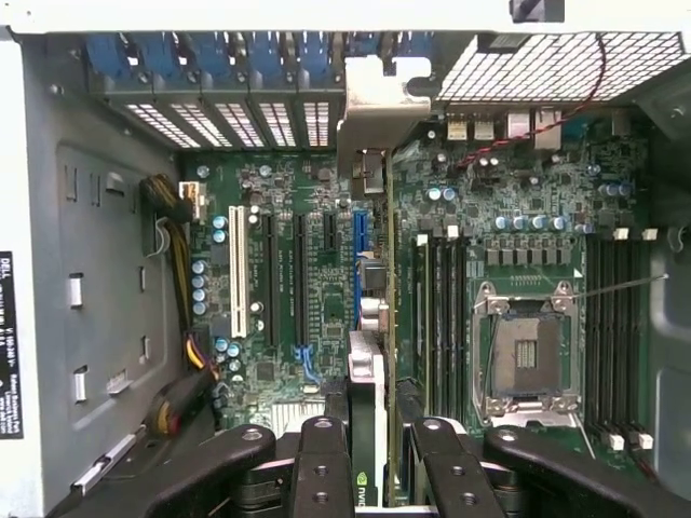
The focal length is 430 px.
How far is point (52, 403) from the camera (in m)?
0.152
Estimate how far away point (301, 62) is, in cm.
17.0
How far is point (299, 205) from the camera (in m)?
0.289
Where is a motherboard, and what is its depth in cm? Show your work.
Location: (514, 234)
Edge pixels: (193, 280), (645, 298)
Span in pixels = √((645 − 193)² + (298 − 280)²) = 452 px
Actual span ≈ 31.5 cm
Distance = focal length × actual span ÷ span in pixels = 430 × 31.5 ÷ 452 = 30.0 cm
